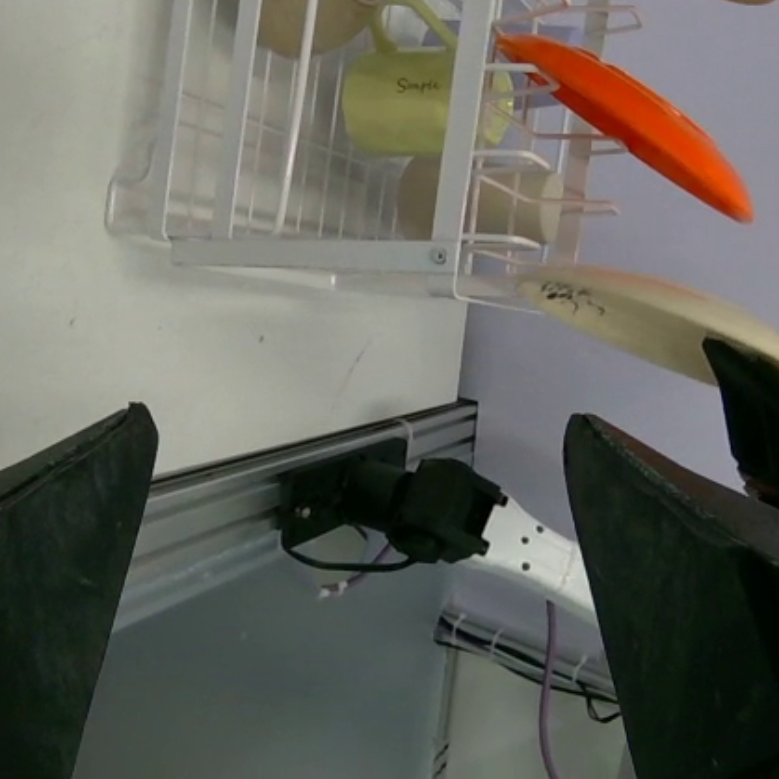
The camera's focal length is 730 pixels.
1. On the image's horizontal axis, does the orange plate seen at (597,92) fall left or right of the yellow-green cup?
right
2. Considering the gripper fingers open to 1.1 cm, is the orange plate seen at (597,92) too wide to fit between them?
yes
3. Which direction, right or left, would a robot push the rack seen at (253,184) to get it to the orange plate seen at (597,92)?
right
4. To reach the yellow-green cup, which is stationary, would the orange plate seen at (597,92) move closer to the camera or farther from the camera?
farther
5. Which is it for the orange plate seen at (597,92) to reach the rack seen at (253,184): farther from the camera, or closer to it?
farther
